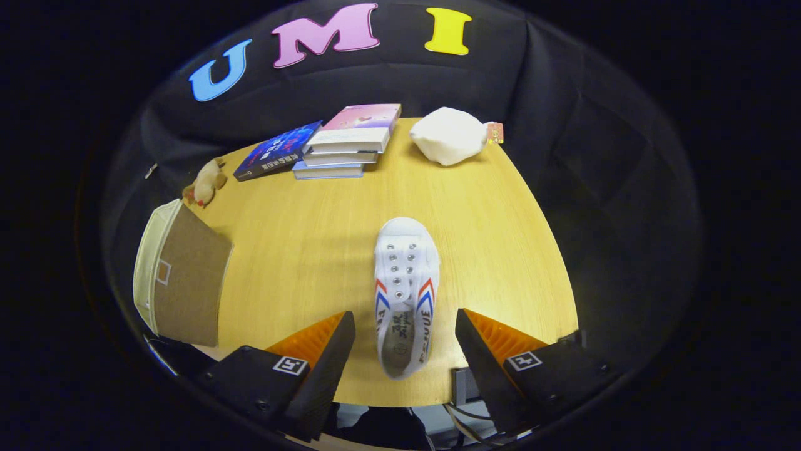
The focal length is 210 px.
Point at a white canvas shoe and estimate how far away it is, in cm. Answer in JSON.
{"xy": [406, 294], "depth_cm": 23.3}
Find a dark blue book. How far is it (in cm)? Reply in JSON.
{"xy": [275, 151], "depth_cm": 41.2}
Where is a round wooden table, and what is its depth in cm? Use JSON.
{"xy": [301, 238], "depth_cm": 33.4}
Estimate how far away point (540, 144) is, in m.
0.637
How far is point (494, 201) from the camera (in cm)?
37.4
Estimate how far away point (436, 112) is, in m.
0.374
